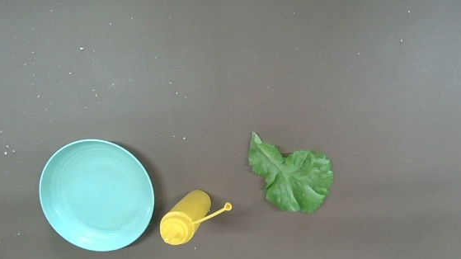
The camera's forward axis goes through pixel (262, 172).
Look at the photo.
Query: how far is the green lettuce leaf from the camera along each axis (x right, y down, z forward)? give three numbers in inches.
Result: 2.5, 0.4, 21.9
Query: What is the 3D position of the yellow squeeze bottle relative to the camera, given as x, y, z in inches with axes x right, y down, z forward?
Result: -4.3, 2.6, 16.6
